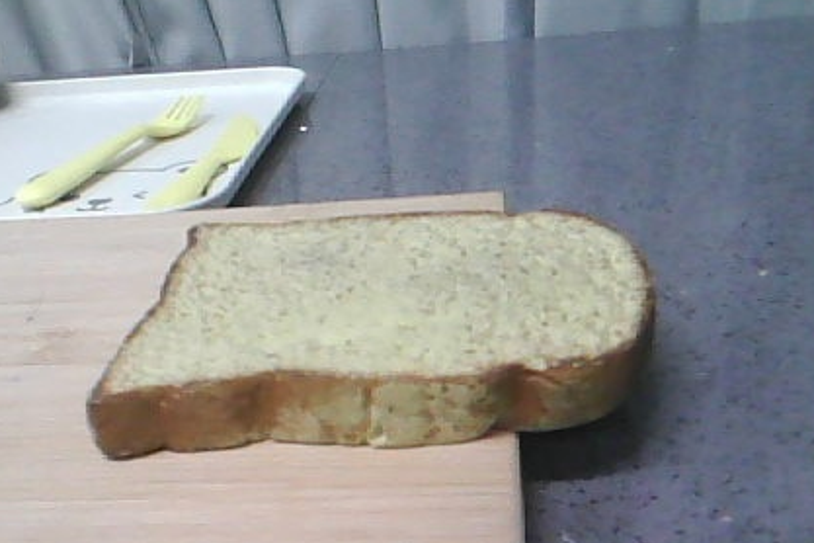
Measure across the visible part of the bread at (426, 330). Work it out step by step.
True size ≈ 13.8 cm
Opposite edges: (125, 341), (651, 322)
Size in pixels = √((651 − 125)² + (341 − 322)²) = 526 px
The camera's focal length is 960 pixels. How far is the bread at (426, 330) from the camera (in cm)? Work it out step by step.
Distance = focal length × true size / size in pixels = 960 × 13.8 / 526 = 25.2 cm
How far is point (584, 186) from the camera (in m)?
0.427
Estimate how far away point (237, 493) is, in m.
0.227
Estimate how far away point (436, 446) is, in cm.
23.6
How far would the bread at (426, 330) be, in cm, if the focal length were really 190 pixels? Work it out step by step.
Distance = focal length × true size / size in pixels = 190 × 13.8 / 526 = 5.0 cm
